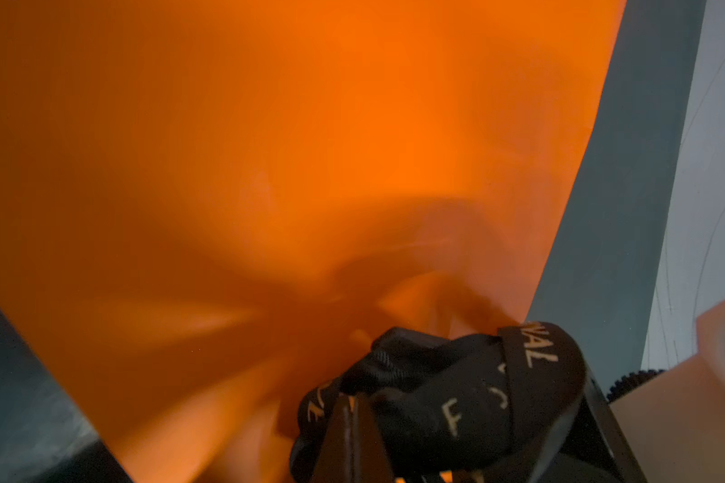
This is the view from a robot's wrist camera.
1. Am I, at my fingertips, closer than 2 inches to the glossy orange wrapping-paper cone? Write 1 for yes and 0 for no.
0
